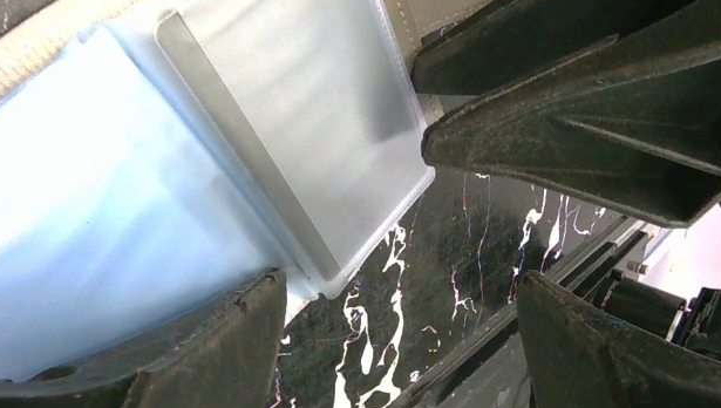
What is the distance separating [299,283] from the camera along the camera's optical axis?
156mm

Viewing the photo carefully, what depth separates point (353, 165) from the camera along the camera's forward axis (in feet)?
0.495

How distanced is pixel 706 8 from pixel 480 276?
0.555 feet

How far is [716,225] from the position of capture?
0.579 meters

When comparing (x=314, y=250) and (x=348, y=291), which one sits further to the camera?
(x=348, y=291)

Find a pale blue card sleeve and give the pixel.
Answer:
(70, 204)

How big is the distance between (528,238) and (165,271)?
8.34 inches

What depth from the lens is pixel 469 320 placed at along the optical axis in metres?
0.258

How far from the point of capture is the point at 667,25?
0.108 metres

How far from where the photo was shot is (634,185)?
0.144m

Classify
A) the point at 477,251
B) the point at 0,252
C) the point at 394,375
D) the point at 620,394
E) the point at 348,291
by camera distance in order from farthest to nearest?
the point at 477,251 > the point at 394,375 > the point at 348,291 > the point at 0,252 > the point at 620,394

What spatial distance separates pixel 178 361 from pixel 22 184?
0.045 m

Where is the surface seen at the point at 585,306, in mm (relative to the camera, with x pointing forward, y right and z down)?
(106, 49, 22)

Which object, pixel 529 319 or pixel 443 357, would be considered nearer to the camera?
pixel 529 319

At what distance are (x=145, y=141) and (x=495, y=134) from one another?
8.4 cm

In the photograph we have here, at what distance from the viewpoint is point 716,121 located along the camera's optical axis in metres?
0.127

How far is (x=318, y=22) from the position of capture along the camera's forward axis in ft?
0.425

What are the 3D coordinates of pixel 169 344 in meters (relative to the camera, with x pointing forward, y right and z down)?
(0.092, -0.033, 0.025)
